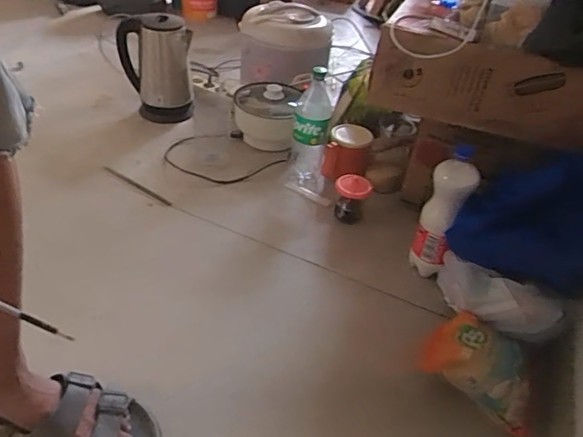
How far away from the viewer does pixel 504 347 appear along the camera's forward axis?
0.737 meters

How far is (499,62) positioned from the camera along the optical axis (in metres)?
0.804

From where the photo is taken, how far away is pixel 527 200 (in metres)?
0.838

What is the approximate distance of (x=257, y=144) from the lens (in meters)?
1.222

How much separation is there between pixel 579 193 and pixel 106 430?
79.1 centimetres

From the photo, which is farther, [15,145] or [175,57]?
[175,57]

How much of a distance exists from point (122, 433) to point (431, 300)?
0.582 m

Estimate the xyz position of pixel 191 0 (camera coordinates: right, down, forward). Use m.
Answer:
(-0.412, -0.897, 1.943)

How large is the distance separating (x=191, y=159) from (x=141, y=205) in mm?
190

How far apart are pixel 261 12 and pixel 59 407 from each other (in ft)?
3.621

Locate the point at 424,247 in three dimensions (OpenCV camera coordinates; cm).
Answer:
(25.0, 5.5, 90.3)

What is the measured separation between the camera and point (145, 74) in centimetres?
126.5

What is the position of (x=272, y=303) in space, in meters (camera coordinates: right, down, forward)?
(-0.036, 0.161, 0.896)

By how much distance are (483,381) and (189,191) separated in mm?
712

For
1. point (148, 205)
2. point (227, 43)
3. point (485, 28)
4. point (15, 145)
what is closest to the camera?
point (15, 145)

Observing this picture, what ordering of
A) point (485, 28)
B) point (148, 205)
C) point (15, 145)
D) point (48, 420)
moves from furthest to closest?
point (148, 205)
point (485, 28)
point (48, 420)
point (15, 145)

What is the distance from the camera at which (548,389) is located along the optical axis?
701 mm

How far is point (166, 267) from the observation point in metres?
0.980

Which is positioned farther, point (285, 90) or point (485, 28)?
point (285, 90)

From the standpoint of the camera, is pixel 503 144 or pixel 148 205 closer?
pixel 503 144

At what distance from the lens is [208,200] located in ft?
3.542

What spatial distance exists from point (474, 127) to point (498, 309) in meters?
0.349

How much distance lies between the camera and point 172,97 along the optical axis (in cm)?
126.8
